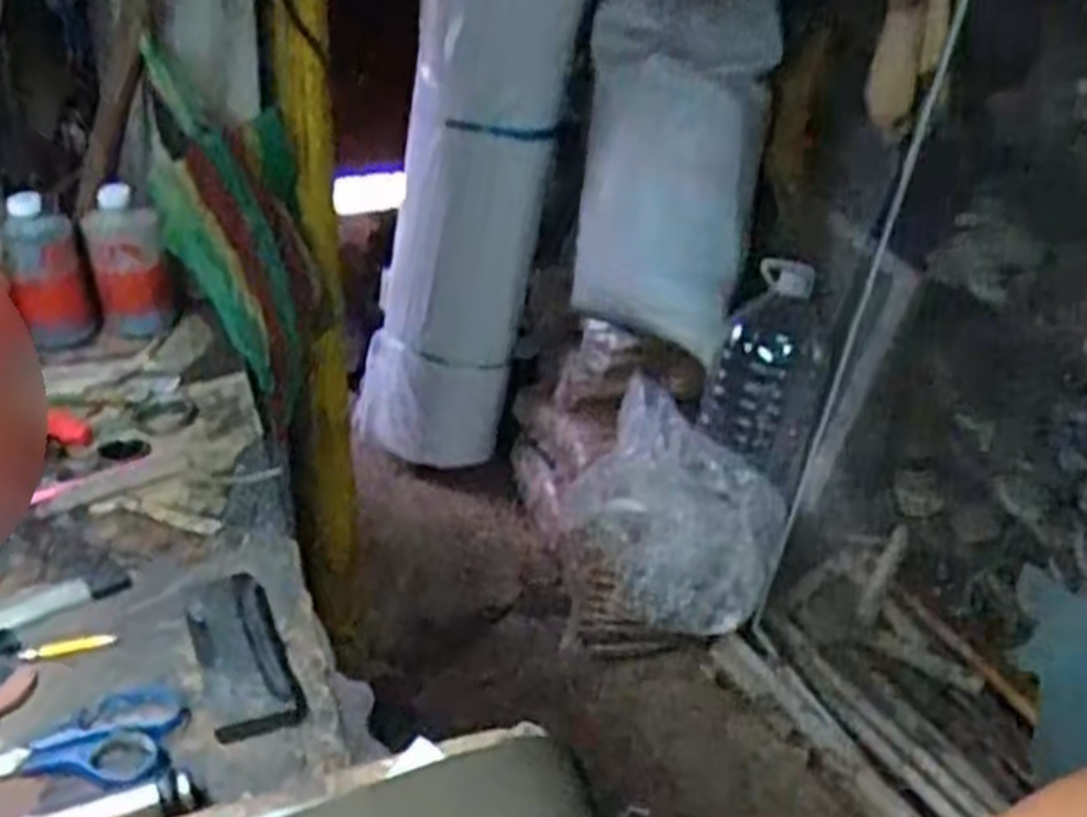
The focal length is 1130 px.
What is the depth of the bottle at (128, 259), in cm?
115.8
